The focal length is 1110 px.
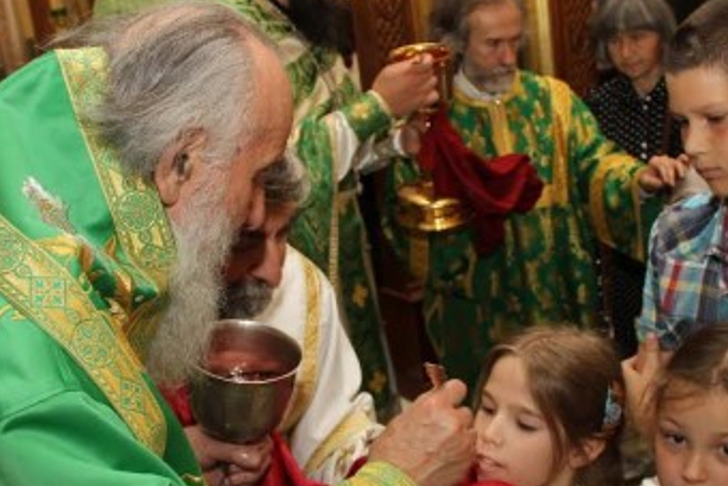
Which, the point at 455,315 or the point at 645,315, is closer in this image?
the point at 645,315

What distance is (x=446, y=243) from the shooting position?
3805 millimetres

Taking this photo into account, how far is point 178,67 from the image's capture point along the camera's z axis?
1.41 metres

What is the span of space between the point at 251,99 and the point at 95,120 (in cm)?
19

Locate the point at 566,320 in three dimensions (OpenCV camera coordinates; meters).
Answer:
(0.73, 0.28, 3.93)

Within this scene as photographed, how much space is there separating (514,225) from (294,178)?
2.16m

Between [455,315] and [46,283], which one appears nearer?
[46,283]

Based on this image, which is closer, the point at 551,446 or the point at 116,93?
the point at 116,93

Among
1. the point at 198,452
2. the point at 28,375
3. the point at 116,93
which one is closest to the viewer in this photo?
the point at 28,375

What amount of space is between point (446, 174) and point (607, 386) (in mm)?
1801

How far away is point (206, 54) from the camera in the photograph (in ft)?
4.65

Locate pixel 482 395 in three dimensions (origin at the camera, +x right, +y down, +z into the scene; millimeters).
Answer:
(203, 260, 1875)

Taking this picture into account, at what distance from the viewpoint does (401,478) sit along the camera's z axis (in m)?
1.42

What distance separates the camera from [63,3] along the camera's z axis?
8846 millimetres

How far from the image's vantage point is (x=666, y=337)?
6.54 feet

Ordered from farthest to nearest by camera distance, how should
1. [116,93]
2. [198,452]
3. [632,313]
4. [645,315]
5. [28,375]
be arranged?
1. [632,313]
2. [645,315]
3. [198,452]
4. [116,93]
5. [28,375]

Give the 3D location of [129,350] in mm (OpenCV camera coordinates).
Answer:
(-271, 125, 1309)

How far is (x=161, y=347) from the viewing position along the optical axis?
1539 millimetres

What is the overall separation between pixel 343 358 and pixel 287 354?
536 millimetres

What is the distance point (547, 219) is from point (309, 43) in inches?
41.1

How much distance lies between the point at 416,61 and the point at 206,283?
6.06ft

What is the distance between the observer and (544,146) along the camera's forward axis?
375cm

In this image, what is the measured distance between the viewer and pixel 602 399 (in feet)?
6.01
